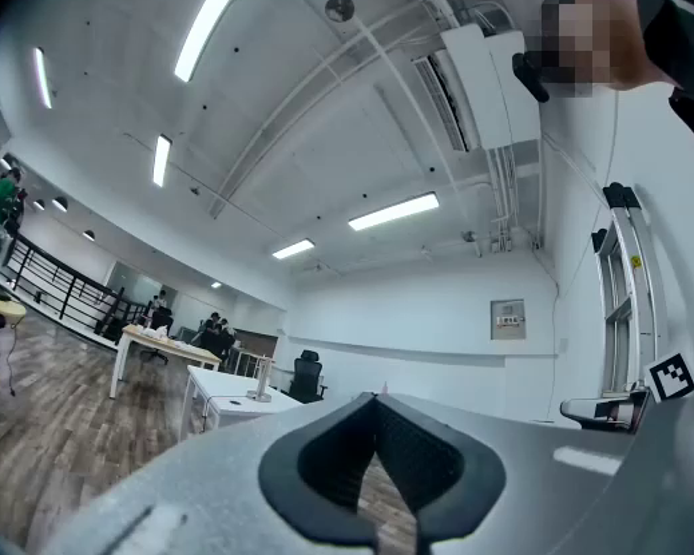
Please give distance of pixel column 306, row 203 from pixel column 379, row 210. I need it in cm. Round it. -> 161 centimetres
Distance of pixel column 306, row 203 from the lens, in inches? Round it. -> Maybe 135 inches.
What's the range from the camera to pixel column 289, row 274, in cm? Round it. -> 567 centimetres from the camera.
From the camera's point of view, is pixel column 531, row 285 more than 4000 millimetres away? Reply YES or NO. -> NO.
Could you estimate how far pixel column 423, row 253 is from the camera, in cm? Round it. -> Approximately 298 centimetres.
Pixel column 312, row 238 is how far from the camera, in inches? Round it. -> Maybe 167 inches.
